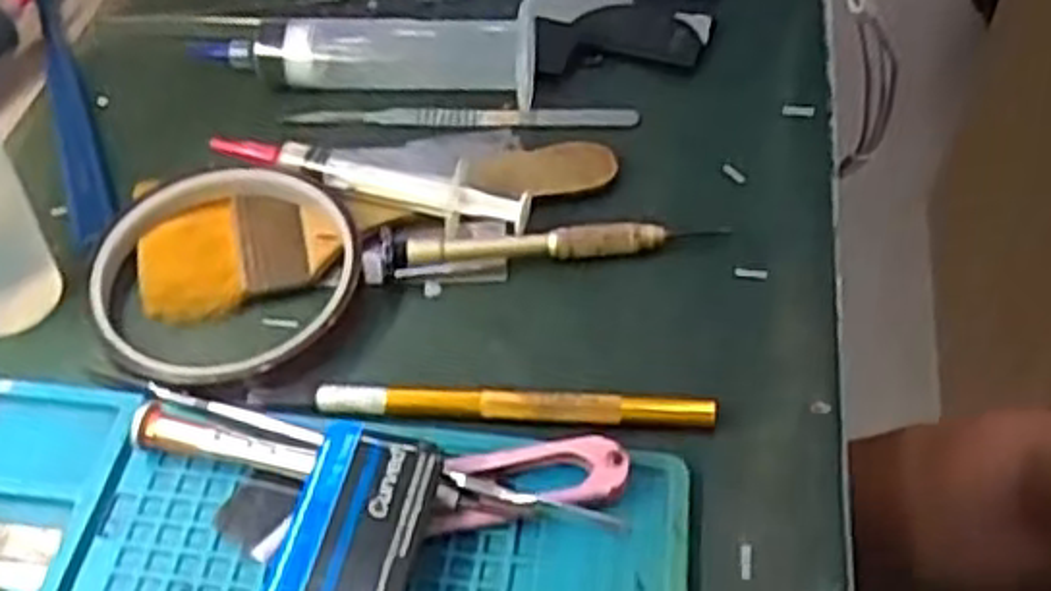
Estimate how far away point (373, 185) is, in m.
0.369
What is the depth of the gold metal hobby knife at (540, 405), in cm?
32.3
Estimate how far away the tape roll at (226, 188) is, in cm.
35.2
